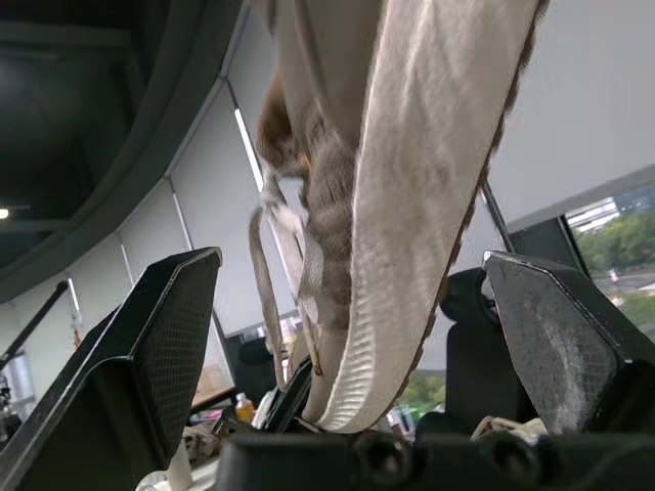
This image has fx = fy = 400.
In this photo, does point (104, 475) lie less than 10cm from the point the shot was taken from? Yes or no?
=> yes
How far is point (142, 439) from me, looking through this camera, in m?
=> Its depth is about 0.067m.
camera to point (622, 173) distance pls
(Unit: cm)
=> I'd say 84.8cm.
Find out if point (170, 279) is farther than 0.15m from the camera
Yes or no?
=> no
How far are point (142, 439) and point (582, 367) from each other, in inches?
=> My estimate is 3.0in.
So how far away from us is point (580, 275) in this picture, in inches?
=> Looks like 3.1in.
